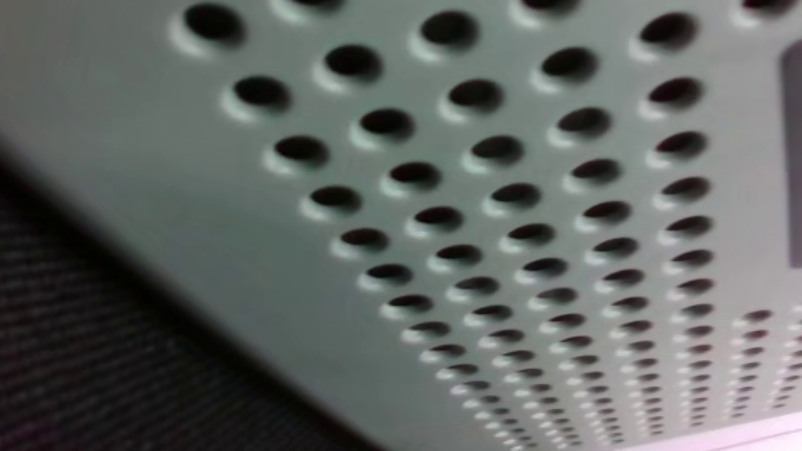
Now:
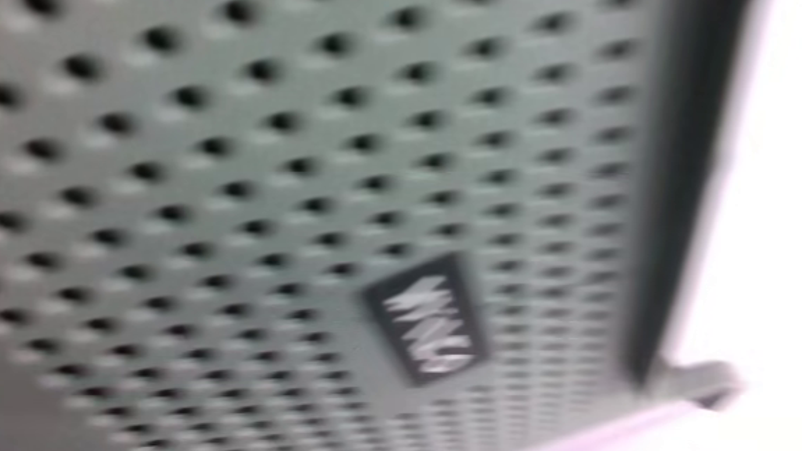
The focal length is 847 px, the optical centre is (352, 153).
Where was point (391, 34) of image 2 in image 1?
out of view
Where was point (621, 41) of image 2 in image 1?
out of view
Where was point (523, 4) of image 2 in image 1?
out of view
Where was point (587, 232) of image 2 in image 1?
out of view
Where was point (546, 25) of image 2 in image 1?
out of view
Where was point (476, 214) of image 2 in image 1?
out of view
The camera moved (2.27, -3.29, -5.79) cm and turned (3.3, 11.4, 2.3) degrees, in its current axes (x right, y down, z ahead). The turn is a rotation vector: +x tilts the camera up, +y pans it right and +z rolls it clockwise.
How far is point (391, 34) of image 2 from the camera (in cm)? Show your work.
Match in image 1: out of view, so can't triangulate
Estimated depth ≈ 12.3 cm
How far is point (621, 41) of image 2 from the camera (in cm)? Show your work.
Match in image 1: out of view, so can't triangulate
Estimated depth ≈ 13.7 cm
